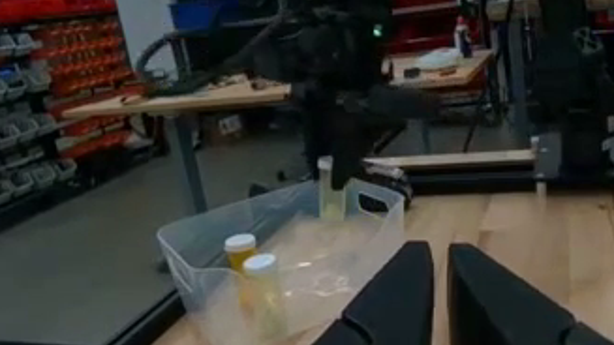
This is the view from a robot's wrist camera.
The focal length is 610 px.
- Can you measure pixel (74,239) to pixel (44,132)? Report lengths in metres. Return JSON.
- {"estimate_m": 0.67}
- Is pixel (228,152) further away from the camera than pixel (248,323)? Return JSON.
- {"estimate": true}
- Looking at this photo, what's the depth of pixel (59,257)? Report lengths in metres. Return JSON.
- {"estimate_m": 2.83}
- Estimate, in the real 3D scene, the distance from pixel (248,323) to pixel (77,141). Report lengths in metres. Return JSON.
- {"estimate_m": 3.32}
- what depth is pixel (74,239) at
Report lengths in metres. Return JSON.
- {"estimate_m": 3.04}
- quick check: pixel (44,132) or pixel (584,2) closer to cam? Return JSON.
- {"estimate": "pixel (584,2)"}
- How far away does pixel (77,141) sit from the point where this was shot? Report lengths in metres. Return JSON.
- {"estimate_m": 3.57}
- What is the true 3D distance from pixel (584,2) to pixel (59,257)? Report lengths in metres. Return JSON.
- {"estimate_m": 2.64}
